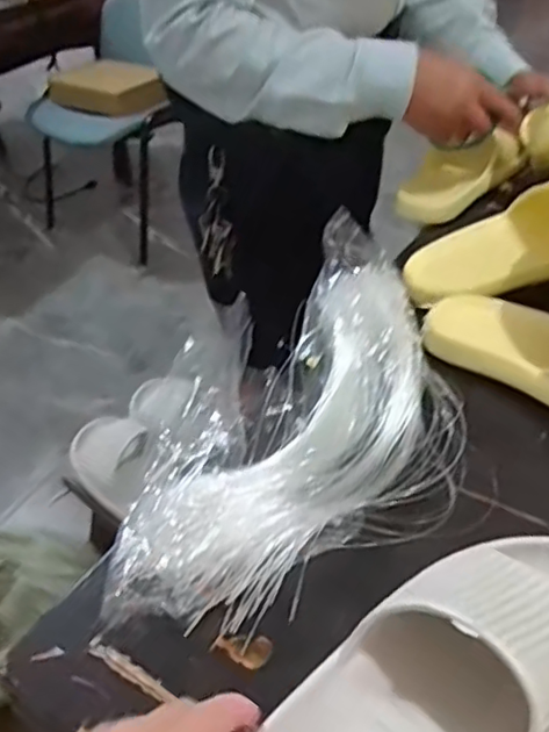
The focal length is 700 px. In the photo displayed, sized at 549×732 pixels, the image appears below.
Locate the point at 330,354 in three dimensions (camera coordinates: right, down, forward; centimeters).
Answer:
(4.7, -0.9, 59.5)

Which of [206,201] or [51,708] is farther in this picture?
[206,201]

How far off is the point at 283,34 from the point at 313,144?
168mm

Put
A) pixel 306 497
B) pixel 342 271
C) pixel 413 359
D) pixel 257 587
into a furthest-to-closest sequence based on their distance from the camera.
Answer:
1. pixel 342 271
2. pixel 413 359
3. pixel 306 497
4. pixel 257 587

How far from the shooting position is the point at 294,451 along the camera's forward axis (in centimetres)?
52.4

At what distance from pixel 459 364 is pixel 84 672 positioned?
0.36 m

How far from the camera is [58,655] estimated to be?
0.41m

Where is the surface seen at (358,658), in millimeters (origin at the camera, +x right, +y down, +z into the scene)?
(45, 157, 382)

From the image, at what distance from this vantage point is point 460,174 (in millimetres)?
936

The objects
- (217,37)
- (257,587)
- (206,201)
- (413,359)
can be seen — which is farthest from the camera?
(206,201)

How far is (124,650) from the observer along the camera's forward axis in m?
0.41

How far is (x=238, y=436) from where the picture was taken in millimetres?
543

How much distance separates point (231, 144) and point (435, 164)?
26.9cm

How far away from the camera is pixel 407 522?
0.48 m

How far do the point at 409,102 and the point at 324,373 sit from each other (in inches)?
14.56

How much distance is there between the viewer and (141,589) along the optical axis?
427mm

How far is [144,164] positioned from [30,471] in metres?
1.22

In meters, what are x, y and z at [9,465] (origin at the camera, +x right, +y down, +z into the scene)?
(-0.774, 0.290, 2.046)

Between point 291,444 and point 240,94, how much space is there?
0.45 meters

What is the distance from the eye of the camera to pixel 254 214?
1.00 metres

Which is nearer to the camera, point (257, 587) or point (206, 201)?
point (257, 587)

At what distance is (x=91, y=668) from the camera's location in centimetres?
40.9
